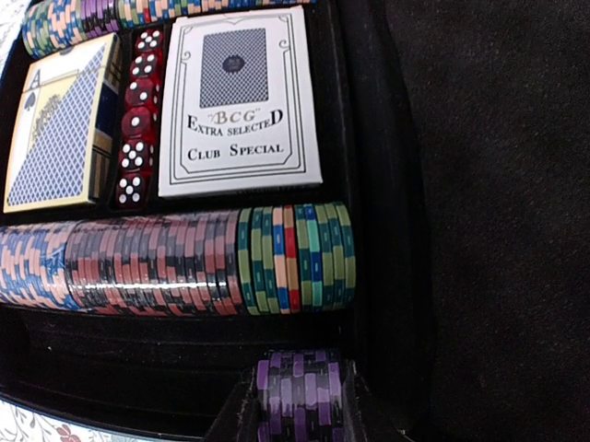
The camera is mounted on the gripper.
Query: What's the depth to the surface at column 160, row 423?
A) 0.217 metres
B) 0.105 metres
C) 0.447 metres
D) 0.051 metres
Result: B
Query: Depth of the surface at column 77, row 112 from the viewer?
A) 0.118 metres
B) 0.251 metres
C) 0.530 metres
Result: A
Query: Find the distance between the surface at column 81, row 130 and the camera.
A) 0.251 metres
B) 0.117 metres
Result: B
